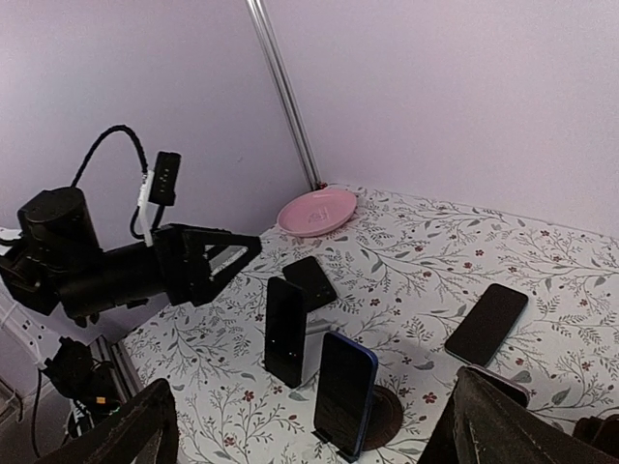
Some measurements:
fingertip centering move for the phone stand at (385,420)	Right: 8.9 centimetres, down: 26.5 centimetres.
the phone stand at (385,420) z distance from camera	34.3 centimetres.
